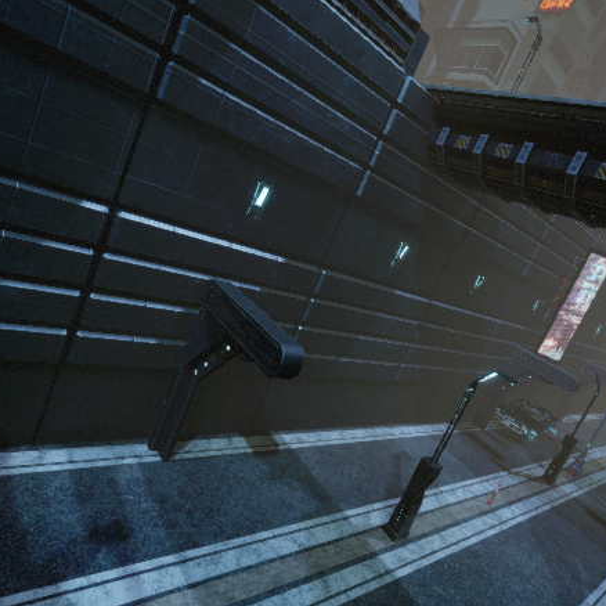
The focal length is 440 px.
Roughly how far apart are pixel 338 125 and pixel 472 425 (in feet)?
61.5

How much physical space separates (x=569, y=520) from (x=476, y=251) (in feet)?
38.3

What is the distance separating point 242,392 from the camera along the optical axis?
13827 millimetres

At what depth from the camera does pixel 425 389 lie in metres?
20.1

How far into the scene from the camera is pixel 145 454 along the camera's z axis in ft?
39.5

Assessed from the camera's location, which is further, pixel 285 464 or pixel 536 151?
pixel 285 464

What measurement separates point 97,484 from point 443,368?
14.5 m

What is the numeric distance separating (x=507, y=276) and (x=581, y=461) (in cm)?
1097

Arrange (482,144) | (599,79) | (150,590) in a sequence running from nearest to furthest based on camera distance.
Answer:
(150,590), (482,144), (599,79)

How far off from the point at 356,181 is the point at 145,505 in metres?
9.70

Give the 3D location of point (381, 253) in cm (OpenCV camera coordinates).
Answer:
(266, -167, 1462)

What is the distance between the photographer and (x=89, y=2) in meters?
7.62

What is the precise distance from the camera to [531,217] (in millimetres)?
18655

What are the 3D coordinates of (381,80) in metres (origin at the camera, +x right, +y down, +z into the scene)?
(2.11, -5.92, 11.44)

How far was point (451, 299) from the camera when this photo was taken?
1820cm

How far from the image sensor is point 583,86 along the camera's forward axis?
2133 inches

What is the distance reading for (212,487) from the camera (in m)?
11.8

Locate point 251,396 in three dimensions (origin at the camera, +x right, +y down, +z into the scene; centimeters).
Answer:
(-157, 289, 1410)

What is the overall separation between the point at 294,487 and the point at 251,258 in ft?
22.2

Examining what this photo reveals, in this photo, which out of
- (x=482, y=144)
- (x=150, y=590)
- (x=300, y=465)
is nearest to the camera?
(x=150, y=590)

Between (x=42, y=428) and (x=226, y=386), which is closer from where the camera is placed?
(x=42, y=428)

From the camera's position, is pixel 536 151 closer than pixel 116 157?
No

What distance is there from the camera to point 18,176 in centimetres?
857
